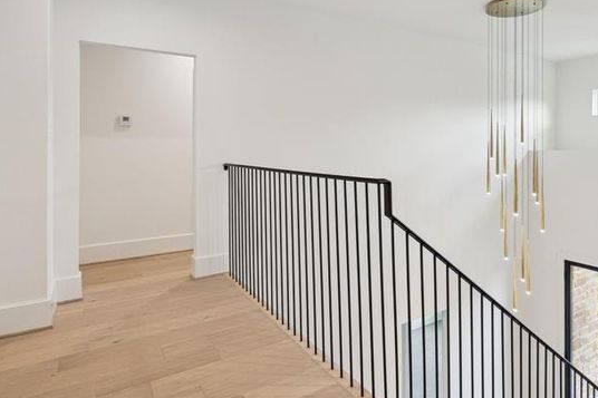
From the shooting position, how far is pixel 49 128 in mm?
3015

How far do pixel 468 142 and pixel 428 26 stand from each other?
1800 mm

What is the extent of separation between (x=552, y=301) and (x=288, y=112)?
5154 millimetres

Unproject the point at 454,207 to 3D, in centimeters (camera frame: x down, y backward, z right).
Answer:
(12, -558, 228)

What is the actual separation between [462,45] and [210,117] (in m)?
3.86

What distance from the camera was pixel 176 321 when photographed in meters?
3.04

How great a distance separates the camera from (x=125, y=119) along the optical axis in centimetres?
490

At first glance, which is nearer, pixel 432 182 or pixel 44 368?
pixel 44 368

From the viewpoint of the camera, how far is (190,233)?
210 inches

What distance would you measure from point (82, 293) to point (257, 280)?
55.0 inches

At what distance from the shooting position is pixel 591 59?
586 centimetres

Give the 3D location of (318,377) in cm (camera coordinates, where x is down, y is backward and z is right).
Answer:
(94, -223, 13)

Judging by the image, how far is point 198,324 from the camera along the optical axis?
9.73 feet

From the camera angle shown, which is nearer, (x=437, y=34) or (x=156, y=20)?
(x=156, y=20)

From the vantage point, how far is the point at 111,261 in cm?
485

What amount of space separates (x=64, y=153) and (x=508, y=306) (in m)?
6.60

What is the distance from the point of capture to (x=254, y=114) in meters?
4.11

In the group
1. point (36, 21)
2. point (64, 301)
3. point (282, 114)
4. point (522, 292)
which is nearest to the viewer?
point (36, 21)

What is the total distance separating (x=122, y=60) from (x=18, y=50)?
2157 mm

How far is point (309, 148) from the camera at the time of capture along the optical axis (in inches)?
175

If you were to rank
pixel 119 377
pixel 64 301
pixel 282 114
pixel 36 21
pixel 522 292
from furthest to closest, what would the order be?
pixel 522 292, pixel 282 114, pixel 64 301, pixel 36 21, pixel 119 377

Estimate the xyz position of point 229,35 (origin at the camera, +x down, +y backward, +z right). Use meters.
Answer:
(-1.61, -3.95, -0.65)

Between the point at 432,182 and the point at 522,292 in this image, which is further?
the point at 522,292
